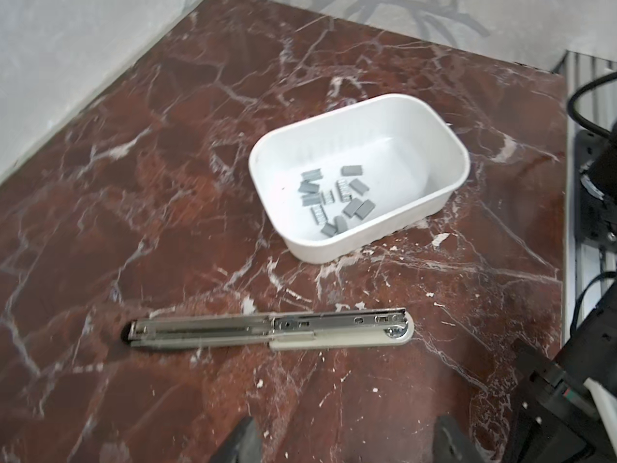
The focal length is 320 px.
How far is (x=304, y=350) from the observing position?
1.105 ft

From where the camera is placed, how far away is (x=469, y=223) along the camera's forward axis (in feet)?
1.317

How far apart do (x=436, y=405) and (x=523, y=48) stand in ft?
2.156

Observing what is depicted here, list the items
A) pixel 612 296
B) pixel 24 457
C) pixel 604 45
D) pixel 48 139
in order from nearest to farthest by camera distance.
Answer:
pixel 612 296 → pixel 24 457 → pixel 48 139 → pixel 604 45

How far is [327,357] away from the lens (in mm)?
332

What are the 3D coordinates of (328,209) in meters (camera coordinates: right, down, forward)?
(0.028, -0.026, 0.421)

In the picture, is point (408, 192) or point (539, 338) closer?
point (539, 338)

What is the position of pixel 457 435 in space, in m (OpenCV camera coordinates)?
(0.038, 0.048, 0.075)

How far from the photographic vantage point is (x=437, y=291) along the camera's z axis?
0.358 meters

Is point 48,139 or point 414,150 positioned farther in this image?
point 48,139

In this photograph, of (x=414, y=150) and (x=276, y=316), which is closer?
(x=276, y=316)

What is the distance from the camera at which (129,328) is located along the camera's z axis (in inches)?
13.20

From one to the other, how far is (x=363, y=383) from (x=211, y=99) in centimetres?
45.5

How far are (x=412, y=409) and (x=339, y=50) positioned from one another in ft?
1.837

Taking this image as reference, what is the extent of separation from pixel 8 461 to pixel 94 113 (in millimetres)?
423

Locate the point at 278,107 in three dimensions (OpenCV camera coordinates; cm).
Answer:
(-4.3, -18.0, 53.0)

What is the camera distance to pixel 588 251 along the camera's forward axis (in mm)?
369

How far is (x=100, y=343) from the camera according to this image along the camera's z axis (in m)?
0.357

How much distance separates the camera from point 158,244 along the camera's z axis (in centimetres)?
41.4

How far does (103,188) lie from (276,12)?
0.456m

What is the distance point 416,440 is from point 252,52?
606mm

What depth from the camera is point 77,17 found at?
548 millimetres

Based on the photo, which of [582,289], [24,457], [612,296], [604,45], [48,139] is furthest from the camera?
[604,45]
